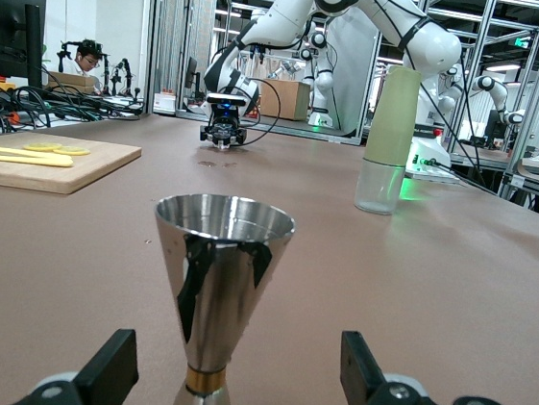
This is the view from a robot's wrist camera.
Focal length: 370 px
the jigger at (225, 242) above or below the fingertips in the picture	above
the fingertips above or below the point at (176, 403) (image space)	above
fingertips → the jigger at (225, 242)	7.6 centimetres
